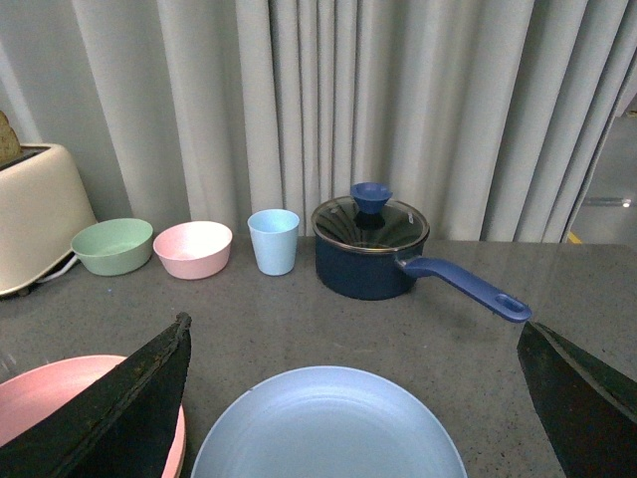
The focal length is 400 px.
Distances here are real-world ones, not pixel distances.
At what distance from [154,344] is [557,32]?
639 mm

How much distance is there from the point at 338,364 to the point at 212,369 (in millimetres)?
144

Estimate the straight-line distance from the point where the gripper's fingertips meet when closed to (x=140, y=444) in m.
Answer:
0.051

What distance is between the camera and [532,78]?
56.4 cm

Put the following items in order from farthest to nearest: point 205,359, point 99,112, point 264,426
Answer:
point 99,112 > point 205,359 > point 264,426

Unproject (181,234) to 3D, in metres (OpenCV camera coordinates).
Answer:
(-0.227, -0.015, 0.653)

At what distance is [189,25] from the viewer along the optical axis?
53.7cm

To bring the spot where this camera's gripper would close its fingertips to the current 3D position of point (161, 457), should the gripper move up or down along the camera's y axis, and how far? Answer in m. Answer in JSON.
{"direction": "down", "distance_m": 0.023}

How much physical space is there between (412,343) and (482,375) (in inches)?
3.37

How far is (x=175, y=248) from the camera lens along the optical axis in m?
0.642

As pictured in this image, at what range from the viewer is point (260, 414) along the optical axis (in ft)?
1.259

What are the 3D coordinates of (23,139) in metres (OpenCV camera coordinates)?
(-0.479, -0.168, 0.636)

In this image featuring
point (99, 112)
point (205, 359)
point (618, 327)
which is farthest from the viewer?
point (99, 112)

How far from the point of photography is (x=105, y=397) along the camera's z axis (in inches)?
2.73

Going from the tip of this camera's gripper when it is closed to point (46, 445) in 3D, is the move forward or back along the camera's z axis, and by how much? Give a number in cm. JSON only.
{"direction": "back", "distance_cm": 4.1}

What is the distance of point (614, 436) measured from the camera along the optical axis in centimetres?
7.2

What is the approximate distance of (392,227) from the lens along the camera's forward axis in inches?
22.49

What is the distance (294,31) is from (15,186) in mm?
428

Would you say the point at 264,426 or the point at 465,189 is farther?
the point at 465,189

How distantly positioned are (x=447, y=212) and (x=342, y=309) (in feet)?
0.994

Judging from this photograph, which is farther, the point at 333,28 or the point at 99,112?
the point at 99,112

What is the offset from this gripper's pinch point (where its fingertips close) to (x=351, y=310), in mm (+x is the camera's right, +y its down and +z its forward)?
(37, 68, 441)

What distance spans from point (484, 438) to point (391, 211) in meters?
0.336

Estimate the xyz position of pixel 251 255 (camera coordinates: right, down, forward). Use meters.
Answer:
(-0.112, 0.019, 0.658)

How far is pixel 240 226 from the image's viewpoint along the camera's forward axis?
740 mm

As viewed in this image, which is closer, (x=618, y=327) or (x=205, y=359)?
(x=205, y=359)

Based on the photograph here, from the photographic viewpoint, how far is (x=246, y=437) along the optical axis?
1.194 ft
